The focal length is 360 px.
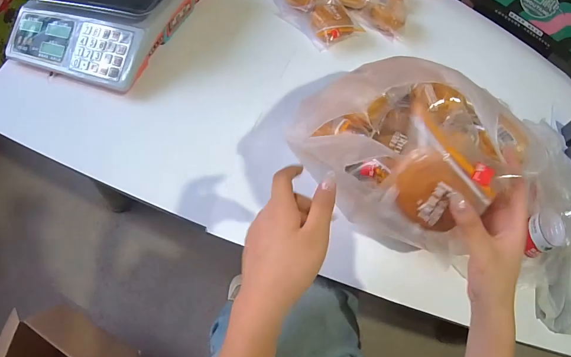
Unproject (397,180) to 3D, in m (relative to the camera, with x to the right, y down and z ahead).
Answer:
(0.096, 0.001, 0.303)

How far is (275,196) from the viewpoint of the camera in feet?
1.026

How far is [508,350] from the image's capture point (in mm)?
265

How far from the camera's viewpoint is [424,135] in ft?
0.939

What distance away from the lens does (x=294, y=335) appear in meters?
0.327

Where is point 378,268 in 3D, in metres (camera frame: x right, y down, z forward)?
(0.134, 0.128, 0.499)

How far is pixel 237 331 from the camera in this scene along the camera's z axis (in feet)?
0.892

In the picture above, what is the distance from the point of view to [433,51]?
0.725 m

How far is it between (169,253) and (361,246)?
0.576 metres

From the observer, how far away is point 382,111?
0.439m

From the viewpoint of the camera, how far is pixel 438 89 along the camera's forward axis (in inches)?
17.38

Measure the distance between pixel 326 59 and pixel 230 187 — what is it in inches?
12.41

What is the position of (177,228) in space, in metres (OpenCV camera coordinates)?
(-0.289, 0.129, 0.938)

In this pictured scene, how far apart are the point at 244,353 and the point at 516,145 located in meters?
0.415

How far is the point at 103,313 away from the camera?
2.555 feet
